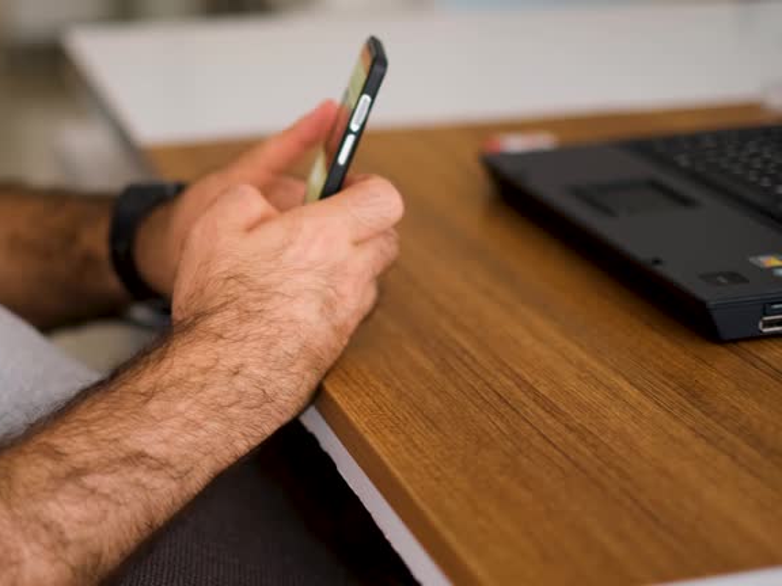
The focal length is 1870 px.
> Guess how far the smartphone at pixel <348, 122> is from the lens. Roughly is fine. Reply in plain English.
111 cm.
